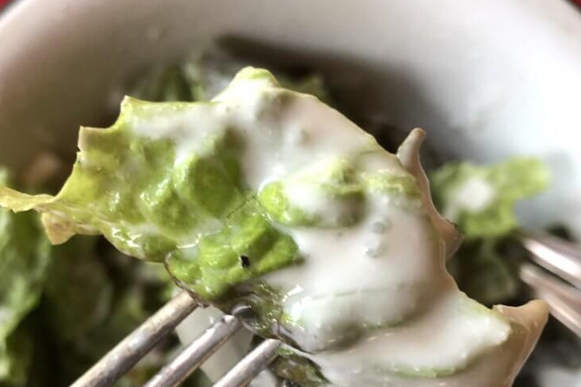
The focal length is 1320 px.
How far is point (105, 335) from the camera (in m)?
0.302
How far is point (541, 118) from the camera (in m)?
0.275
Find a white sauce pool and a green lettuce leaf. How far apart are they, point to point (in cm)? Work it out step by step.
White sauce pool: pixel (368, 273), depth ≈ 20.3 cm
Green lettuce leaf: pixel (9, 292), depth ≈ 28.5 cm
Difference in the image plane ≈ 6.9 cm
Depth difference = 28.5 - 20.3 = 8.2 cm
Total distance = sqrt(difference in the image plane^2 + depth difference^2) = sqrt(6.9^2 + 8.2^2) = 10.7 cm
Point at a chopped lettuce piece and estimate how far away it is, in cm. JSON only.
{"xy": [164, 199], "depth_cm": 21.1}
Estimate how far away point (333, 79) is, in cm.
29.5
